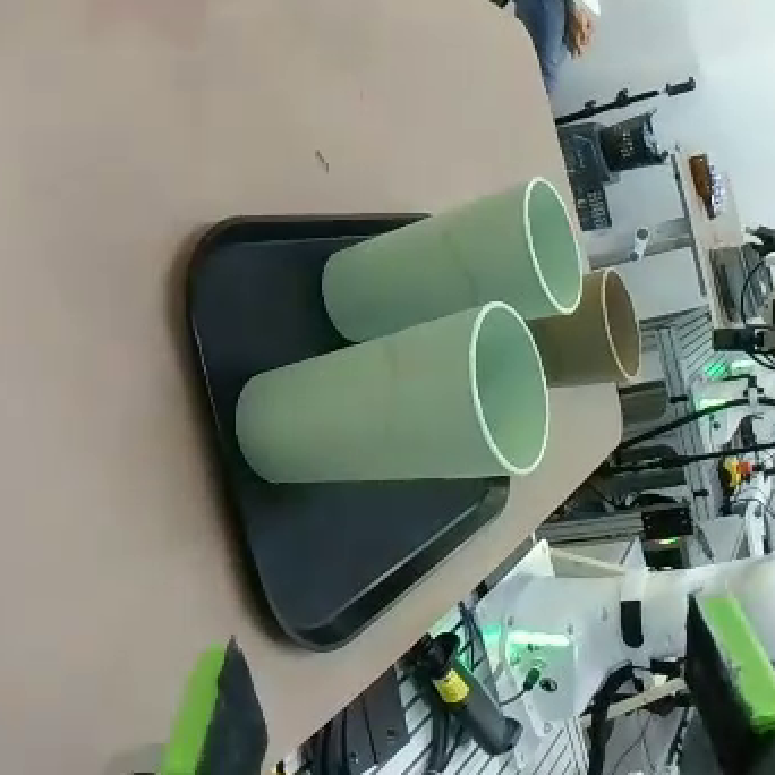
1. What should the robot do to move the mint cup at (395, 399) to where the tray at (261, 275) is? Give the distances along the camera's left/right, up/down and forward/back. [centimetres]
left 9.0, up 6.4, forward 8.6
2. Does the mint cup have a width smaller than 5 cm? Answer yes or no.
No
